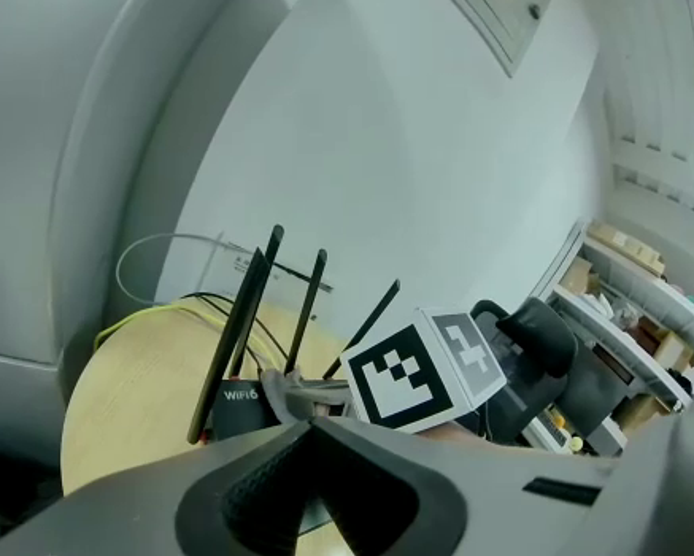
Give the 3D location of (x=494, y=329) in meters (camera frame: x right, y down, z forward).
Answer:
(0.550, 0.182, 0.821)

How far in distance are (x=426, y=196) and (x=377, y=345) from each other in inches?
22.60

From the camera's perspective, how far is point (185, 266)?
461 millimetres

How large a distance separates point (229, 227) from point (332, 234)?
237mm

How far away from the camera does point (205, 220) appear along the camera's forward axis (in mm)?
440

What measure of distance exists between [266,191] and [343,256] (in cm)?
24.8

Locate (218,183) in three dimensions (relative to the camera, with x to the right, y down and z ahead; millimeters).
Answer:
(-249, -192, 420)

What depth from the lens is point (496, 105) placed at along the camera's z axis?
568mm

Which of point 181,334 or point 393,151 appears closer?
point 181,334

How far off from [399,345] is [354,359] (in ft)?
0.10

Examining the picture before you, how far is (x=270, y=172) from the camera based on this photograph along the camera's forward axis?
45.2 cm

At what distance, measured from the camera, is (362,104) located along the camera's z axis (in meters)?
0.45

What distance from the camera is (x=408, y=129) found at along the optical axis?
51.8 cm

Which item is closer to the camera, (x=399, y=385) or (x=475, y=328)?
(x=399, y=385)

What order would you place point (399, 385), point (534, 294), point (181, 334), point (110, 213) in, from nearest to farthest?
point (399, 385)
point (181, 334)
point (110, 213)
point (534, 294)

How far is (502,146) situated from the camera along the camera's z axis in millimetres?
642

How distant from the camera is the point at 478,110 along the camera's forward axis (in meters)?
0.56

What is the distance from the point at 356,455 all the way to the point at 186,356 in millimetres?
305

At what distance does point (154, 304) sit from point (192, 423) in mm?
449

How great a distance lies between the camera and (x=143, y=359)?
0.730 feet

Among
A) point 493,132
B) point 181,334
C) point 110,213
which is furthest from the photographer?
point 493,132

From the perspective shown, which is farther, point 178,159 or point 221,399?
point 178,159

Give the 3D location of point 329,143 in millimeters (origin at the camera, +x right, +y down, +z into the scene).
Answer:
(-31, -281, 470)
